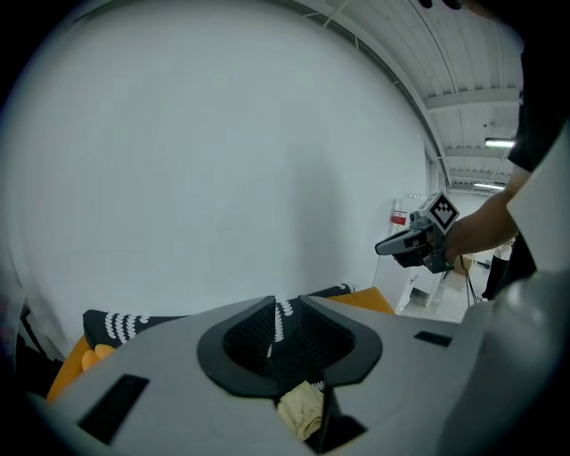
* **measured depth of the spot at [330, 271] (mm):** 730
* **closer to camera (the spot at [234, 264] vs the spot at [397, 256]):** spot at [397, 256]
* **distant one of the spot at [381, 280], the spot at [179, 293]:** spot at [381, 280]
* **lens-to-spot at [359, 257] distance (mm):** 828
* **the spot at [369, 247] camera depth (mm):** 858
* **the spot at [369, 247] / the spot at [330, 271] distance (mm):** 373
